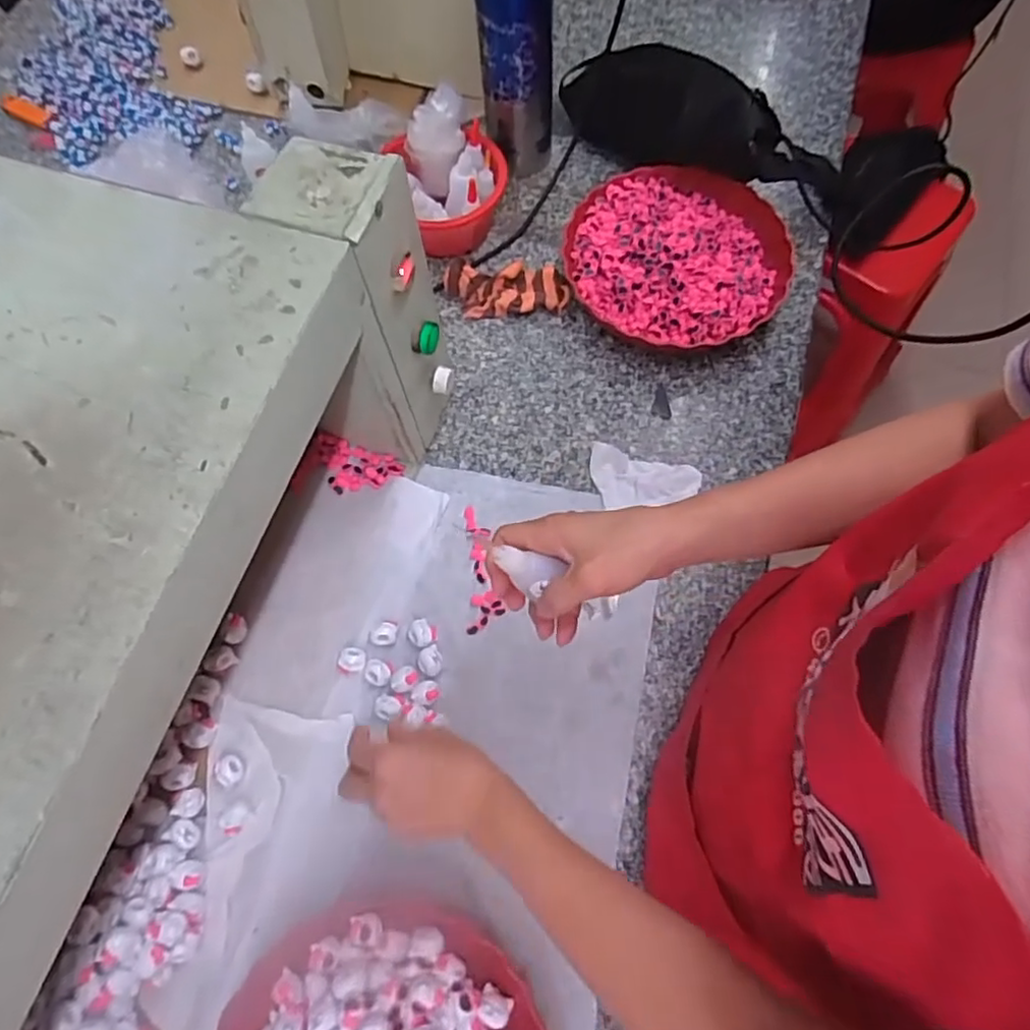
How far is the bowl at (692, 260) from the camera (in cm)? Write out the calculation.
Edges: (563, 260), (794, 260)
True size ~ 26.1 cm
Size in the image = 794 - 563 = 231 px
Focal length ~ 650 px
Distance = focal length * true size / size in the image = 650 * 26.1 / 231 = 73.4 cm
